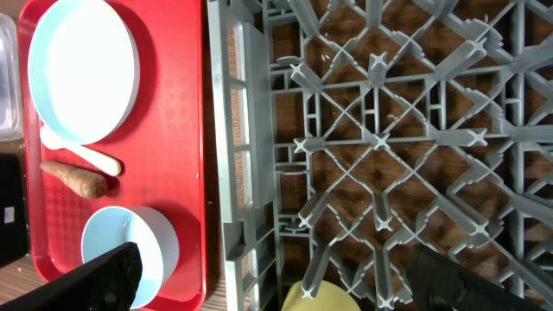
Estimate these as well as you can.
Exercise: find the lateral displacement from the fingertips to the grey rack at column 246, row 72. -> 0.9 inches left to line up with the grey rack.
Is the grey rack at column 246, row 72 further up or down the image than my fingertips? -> In the image, the grey rack at column 246, row 72 appears further up.
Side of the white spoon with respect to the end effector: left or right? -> It's left for the white spoon.
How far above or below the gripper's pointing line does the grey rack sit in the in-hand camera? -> A correction of 1.5 inches up.
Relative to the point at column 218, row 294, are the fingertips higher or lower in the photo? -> In the photo, the fingertips appear higher than the point at column 218, row 294.
